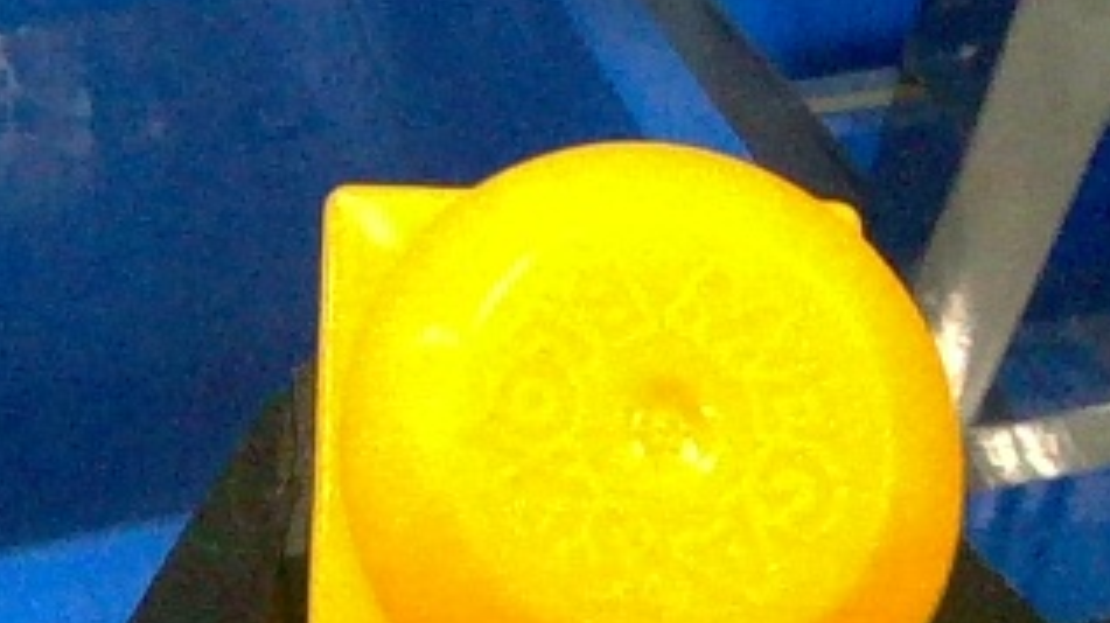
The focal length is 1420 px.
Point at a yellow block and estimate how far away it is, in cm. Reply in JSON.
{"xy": [642, 481], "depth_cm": 6.3}
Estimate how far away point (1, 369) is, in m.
0.492
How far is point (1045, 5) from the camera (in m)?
0.323
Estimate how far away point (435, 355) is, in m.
0.067
